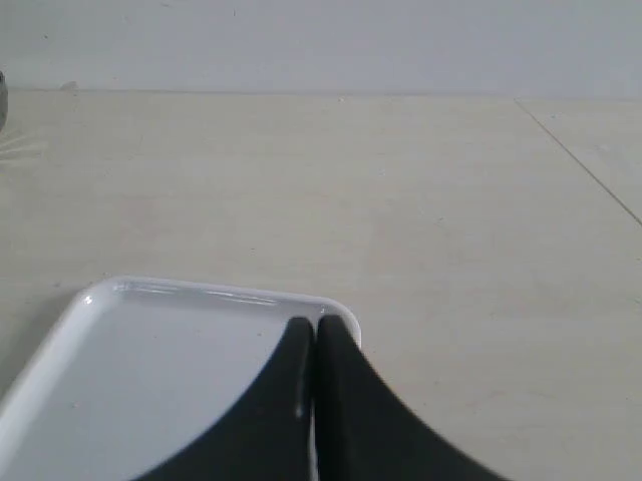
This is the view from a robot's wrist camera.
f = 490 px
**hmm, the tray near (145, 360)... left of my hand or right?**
The tray near (145, 360)? left.

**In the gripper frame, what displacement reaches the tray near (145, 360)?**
It's 10.6 cm left, 12.1 cm down and 16.3 cm forward in the gripper's frame.

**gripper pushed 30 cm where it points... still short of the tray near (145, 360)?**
no

